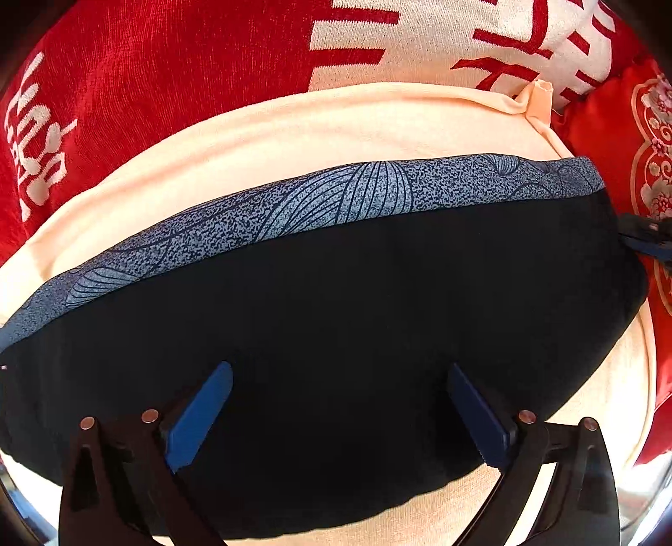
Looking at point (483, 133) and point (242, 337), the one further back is point (483, 133).
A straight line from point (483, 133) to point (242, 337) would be 274 millimetres long.
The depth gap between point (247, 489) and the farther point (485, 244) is 46 millimetres.
